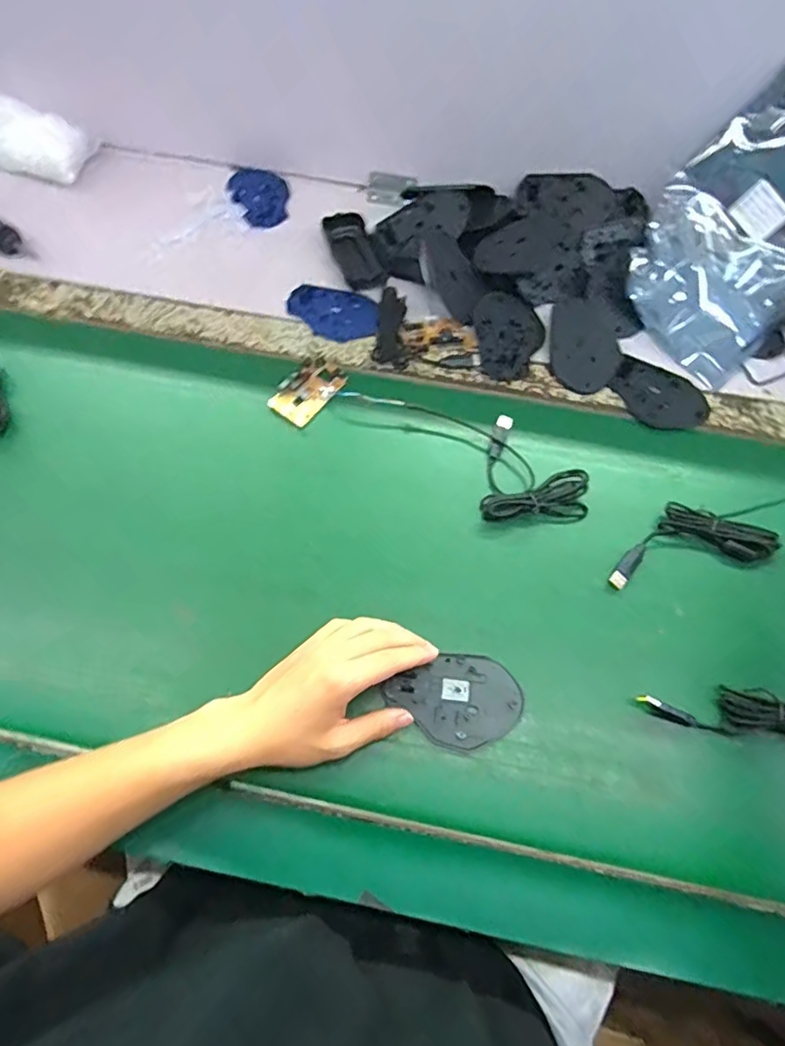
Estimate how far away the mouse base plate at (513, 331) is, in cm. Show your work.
Edges: (506, 293), (507, 382)
Physical span ≈ 9.5 cm
Span in pixels = √((507 - 506)² + (382 - 293)²) = 89 px
Focal length ≈ 580 px
Depth = focal length · physical span / span in pixels = 580 · 9.5 / 89 = 61.9 cm
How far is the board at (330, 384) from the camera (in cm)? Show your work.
Edges: (296, 370), (588, 513)
Physical span ≈ 31.1 cm
Span in pixels = √((588 - 296)² + (513 - 370)²) = 325 px
Depth = focal length · physical span / span in pixels = 580 · 31.1 / 325 = 55.5 cm
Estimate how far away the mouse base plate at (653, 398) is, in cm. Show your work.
Edges: (614, 377), (705, 422)
Physical span ≈ 10.5 cm
Span in pixels = √((705 - 614)² + (422 - 377)²) = 102 px
Depth = focal length · physical span / span in pixels = 580 · 10.5 / 102 = 59.7 cm
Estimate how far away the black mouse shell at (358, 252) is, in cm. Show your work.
Edges: (337, 213), (370, 290)
Physical span ≈ 9.8 cm
Span in pixels = √((370 - 337)² + (290 - 213)²) = 84 px
Depth = focal length · physical span / span in pixels = 580 · 9.8 / 84 = 67.7 cm
